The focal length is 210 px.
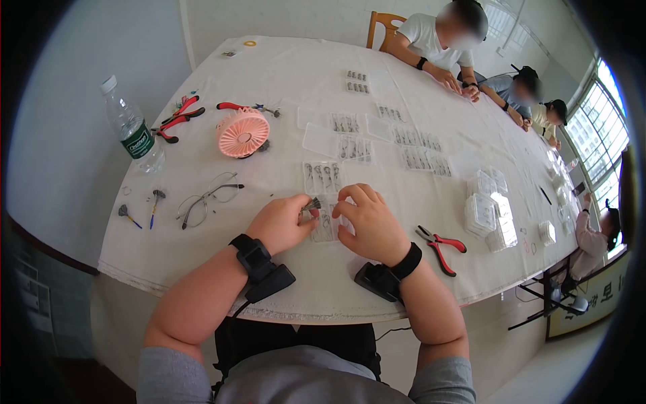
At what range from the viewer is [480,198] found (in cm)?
35.2

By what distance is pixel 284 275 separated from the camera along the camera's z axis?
257mm

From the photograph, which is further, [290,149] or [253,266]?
[290,149]

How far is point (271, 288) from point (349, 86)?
21.29 inches

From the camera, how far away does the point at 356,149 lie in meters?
0.41

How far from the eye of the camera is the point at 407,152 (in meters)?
0.43

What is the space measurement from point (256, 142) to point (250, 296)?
24.2cm

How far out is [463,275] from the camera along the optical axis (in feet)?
1.01

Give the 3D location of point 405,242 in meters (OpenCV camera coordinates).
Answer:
(0.113, 0.060, 0.255)

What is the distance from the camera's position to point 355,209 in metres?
0.27

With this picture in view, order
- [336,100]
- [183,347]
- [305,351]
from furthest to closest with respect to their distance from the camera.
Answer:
[336,100] > [305,351] > [183,347]

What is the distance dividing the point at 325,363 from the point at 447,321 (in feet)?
0.84

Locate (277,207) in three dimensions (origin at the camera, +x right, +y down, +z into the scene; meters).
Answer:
(-0.056, 0.013, 0.263)

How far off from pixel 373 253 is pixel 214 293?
0.669 ft

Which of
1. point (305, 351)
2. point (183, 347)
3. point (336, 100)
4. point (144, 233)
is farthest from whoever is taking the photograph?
point (336, 100)

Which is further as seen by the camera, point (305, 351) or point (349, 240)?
point (305, 351)

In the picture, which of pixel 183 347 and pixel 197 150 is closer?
pixel 183 347

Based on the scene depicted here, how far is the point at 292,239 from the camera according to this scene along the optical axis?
25.9 centimetres

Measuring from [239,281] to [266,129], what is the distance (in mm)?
233

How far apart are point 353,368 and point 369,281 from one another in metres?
0.28

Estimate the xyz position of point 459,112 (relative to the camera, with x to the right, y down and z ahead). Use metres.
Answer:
(0.517, -0.319, 0.594)

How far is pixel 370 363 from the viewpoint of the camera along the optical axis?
38.0cm

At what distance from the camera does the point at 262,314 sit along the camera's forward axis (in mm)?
249
